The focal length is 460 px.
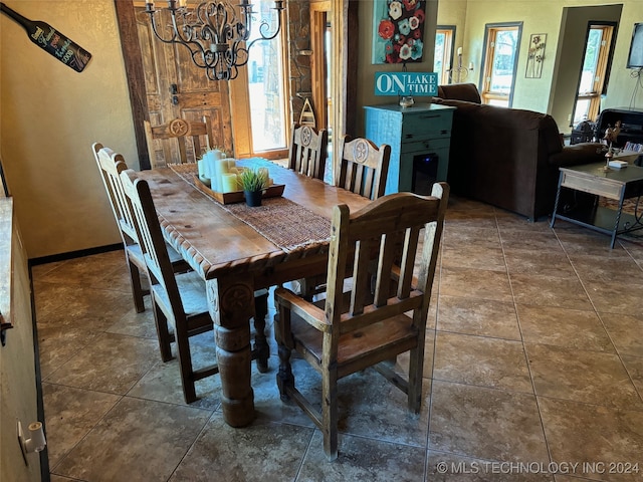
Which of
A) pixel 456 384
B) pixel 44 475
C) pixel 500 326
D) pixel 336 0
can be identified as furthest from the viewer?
pixel 336 0

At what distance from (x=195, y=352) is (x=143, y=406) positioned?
0.44m

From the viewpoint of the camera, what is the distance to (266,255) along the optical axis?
165 centimetres

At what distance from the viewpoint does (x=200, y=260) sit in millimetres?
1620

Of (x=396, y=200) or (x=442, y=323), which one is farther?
(x=442, y=323)

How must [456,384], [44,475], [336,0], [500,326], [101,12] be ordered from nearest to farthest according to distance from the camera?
[44,475], [456,384], [500,326], [101,12], [336,0]

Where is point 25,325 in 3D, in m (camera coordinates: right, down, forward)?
(-1.39, 0.40, 2.18)

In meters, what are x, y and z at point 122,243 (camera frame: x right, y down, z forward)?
(-1.56, 0.02, 3.63)

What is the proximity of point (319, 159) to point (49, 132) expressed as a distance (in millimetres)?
1921

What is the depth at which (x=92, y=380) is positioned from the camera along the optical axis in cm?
220

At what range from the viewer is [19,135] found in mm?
3117

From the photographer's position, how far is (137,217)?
192 cm

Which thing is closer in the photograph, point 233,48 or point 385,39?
point 233,48

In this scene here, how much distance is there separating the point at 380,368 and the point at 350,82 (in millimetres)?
2802

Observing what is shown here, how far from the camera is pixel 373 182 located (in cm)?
238

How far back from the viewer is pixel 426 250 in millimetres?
1661

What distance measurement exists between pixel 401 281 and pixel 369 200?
761mm

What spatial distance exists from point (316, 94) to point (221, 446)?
225 inches

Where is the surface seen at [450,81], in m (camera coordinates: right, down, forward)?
(2.50, -3.08, 8.99)

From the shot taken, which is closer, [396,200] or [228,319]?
[396,200]

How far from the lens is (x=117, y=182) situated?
199 centimetres

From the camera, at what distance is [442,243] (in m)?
3.73

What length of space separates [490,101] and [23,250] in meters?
8.45
